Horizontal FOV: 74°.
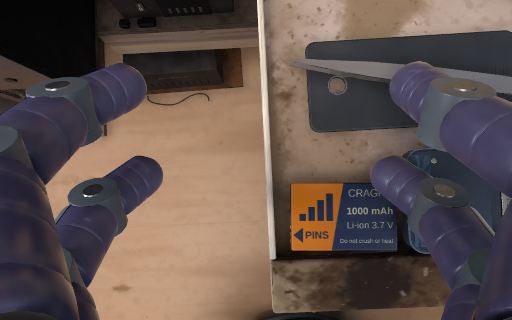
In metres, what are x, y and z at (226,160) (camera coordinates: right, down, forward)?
(-0.089, 0.002, 1.031)

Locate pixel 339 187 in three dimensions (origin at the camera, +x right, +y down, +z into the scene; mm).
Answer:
(42, 14, 172)

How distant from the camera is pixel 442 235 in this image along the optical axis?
0.398ft

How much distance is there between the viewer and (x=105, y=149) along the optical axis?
3.411ft

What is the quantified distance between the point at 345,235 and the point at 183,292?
3.132 ft

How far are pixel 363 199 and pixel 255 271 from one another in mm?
902

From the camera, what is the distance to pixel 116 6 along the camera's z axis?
701mm

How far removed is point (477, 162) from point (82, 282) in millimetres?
126

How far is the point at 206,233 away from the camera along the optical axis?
1.023 meters

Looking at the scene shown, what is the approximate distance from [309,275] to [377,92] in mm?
99

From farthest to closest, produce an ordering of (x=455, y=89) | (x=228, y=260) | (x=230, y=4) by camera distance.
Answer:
(x=228, y=260), (x=230, y=4), (x=455, y=89)

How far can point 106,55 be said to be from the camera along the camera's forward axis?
1.052 metres

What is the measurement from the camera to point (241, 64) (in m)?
1.031

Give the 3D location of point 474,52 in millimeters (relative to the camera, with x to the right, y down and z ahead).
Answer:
(113, -56, 177)

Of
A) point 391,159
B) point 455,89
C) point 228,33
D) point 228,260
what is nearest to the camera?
point 455,89

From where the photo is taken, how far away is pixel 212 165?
103.1cm

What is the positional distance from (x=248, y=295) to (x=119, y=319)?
39.1 cm

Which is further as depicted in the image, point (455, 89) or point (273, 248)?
point (273, 248)

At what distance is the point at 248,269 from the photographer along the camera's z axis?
3.335ft

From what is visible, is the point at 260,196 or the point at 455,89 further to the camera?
the point at 260,196

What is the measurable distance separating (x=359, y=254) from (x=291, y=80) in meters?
0.096

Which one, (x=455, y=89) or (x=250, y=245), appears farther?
(x=250, y=245)

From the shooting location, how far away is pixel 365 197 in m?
0.172
